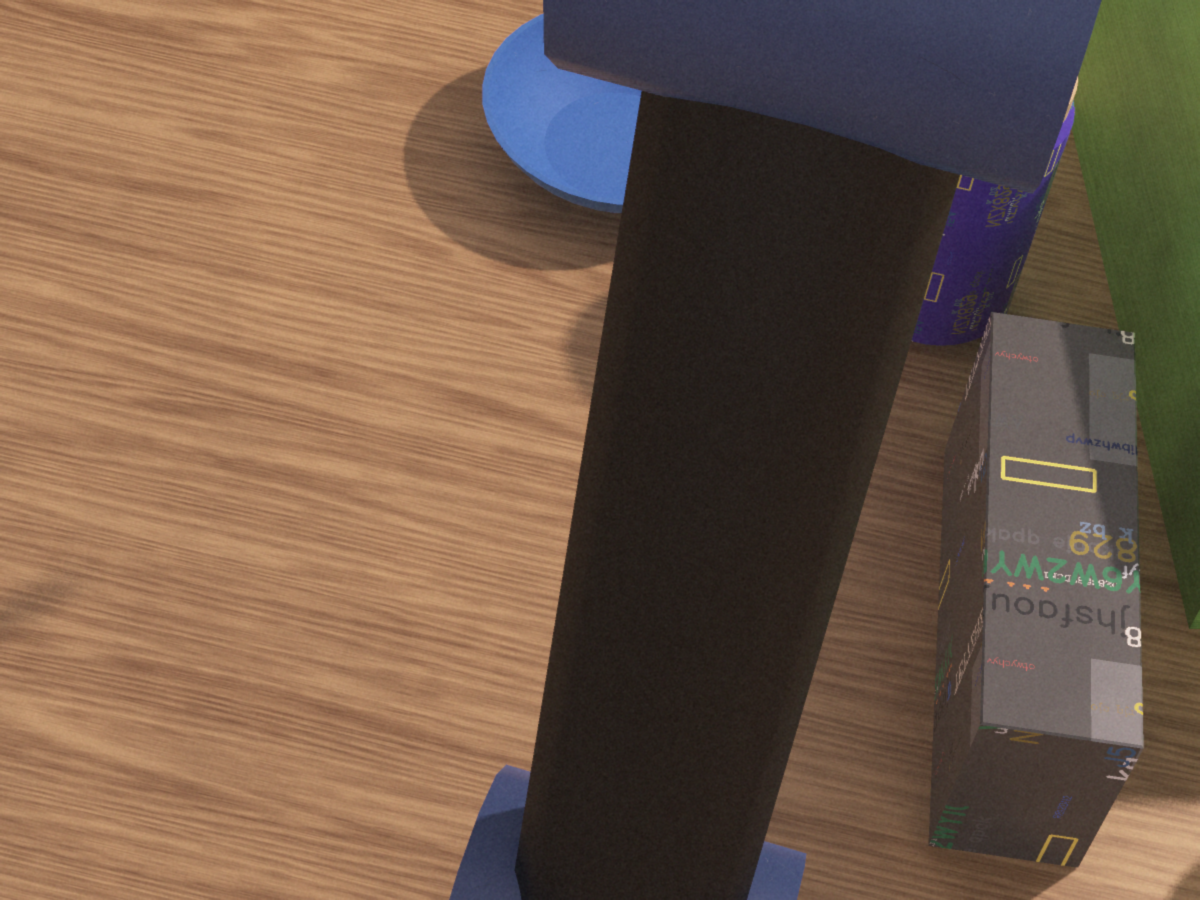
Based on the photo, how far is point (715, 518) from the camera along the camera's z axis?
0.526m

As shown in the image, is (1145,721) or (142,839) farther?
(1145,721)

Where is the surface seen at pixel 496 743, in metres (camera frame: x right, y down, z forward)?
(-0.040, 0.114, 0.904)

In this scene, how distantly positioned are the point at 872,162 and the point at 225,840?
502 millimetres

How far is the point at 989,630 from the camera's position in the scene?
2.754 ft

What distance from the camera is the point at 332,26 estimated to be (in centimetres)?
113.0

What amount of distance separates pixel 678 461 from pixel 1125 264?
22.72 inches

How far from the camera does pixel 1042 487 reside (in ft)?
2.885

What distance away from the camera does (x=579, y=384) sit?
3.320ft

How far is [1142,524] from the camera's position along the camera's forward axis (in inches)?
39.04

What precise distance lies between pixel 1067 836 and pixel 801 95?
1.660 feet

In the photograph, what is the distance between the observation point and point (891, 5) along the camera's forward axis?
41.3 centimetres

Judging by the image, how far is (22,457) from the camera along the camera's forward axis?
0.966 meters

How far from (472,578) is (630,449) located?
16.82 inches

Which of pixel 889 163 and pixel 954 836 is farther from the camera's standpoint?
pixel 954 836

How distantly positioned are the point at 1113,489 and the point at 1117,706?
95mm

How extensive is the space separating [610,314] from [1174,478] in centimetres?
51.9

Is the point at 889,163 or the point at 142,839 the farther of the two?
the point at 142,839

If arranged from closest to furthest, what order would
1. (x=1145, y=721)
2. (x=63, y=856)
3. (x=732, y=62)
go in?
(x=732, y=62)
(x=63, y=856)
(x=1145, y=721)

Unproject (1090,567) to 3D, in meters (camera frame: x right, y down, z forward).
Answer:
(0.181, 0.043, 0.859)

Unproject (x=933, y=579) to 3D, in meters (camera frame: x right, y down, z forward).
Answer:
(0.138, 0.054, 0.966)

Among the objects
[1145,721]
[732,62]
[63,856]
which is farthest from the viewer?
[1145,721]

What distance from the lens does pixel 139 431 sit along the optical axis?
0.979 m
